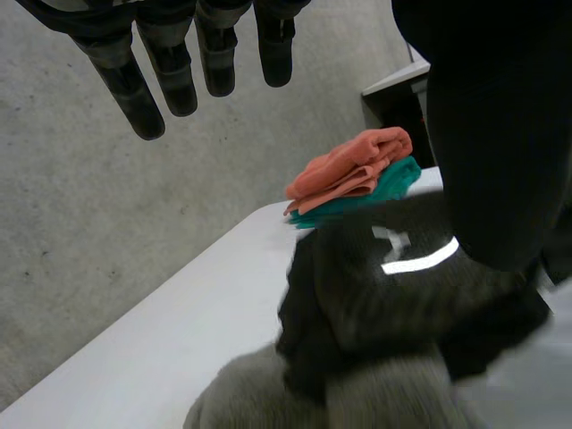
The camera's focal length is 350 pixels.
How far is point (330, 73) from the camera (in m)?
1.46
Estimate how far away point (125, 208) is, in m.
0.69
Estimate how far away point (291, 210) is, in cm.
70.4
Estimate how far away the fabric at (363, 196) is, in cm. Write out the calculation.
Actual size ≈ 25.9 cm
Endpoints: (298, 227), (420, 170)
Size in the image = √((420 − 298)² + (227 − 170)²) = 135 px
Depth = focal length × actual size / size in the image = 350 × 25.9 / 135 = 67.1 cm
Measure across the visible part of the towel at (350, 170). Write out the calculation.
Actual size ≈ 25.4 cm
Endpoints: (292, 203), (409, 138)
Size in the image = √((409 − 292)² + (203 − 138)²) = 134 px
